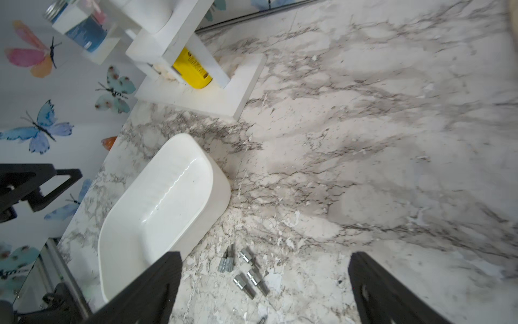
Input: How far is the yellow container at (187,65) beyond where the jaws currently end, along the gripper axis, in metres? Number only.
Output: 0.348
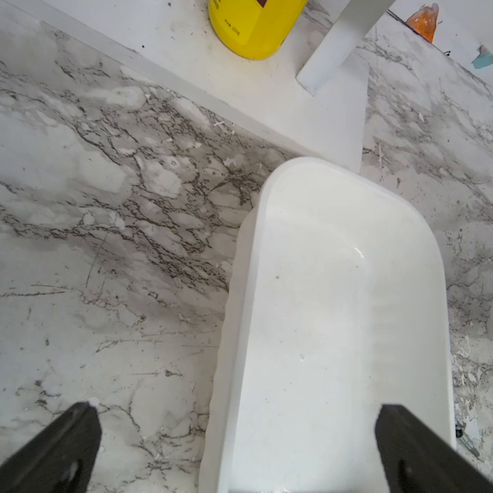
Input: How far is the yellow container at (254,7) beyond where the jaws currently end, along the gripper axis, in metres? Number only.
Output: 0.211
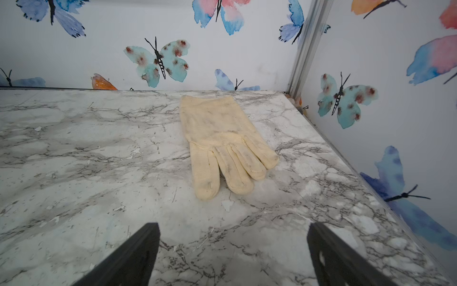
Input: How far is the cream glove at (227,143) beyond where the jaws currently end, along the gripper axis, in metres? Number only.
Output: 0.172
